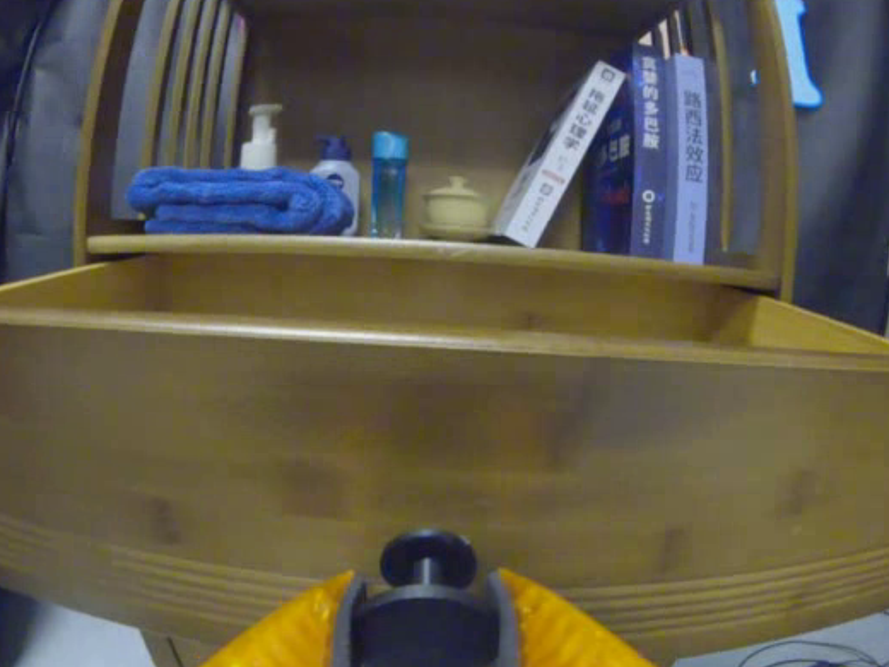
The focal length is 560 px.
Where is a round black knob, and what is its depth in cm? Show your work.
Location: (429, 554)
Edges: (382, 556), (476, 559)
Apparent size = √((476 - 382)² + (559 - 556)²) = 94 px
Physical size ≈ 2.6 cm
Depth = focal length · physical size / apparent size = 560 · 2.6 / 94 = 15.5 cm
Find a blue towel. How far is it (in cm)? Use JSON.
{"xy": [194, 200], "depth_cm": 39.4}
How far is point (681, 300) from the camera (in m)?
0.42
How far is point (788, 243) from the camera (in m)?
0.37
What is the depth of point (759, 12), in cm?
33.3
